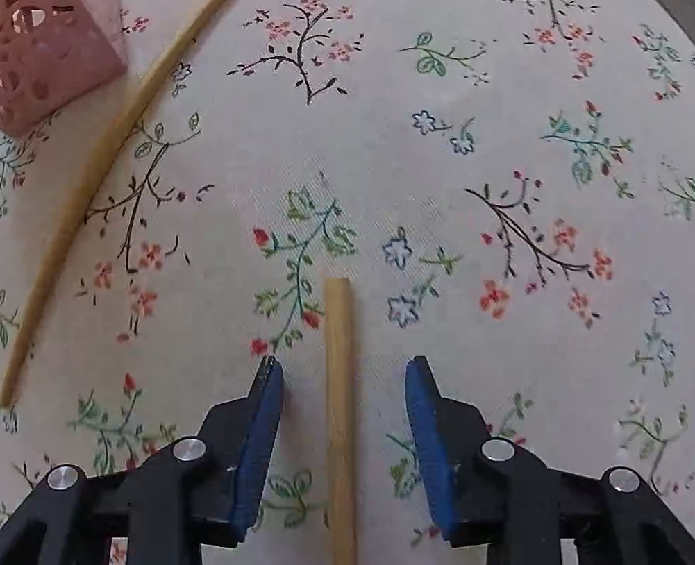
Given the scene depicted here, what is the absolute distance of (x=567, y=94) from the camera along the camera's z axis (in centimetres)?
14.6

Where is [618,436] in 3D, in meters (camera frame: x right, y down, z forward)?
(0.096, 0.056, 0.124)

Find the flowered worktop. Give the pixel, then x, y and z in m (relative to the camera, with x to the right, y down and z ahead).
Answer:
(486, 19), at (0.060, -0.112, 0.152)

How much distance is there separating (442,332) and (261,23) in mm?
139

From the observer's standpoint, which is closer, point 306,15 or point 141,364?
point 141,364

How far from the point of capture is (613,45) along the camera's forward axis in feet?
0.496

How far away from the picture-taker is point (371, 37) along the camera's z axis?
14.9 centimetres

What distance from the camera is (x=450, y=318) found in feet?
0.430

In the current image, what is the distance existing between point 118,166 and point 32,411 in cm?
10.0

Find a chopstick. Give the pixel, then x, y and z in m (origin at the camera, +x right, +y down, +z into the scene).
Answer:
(339, 436), at (-0.002, 0.047, 0.125)

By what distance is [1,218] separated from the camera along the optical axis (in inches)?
5.39

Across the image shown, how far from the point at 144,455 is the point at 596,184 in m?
0.187

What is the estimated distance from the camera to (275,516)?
121 mm

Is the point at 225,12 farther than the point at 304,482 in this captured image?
Yes

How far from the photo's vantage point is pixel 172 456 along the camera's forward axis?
76 mm

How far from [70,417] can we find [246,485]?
0.093 metres

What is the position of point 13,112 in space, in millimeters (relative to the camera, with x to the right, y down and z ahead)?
(-144, -71, 131)

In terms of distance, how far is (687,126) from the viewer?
144 mm
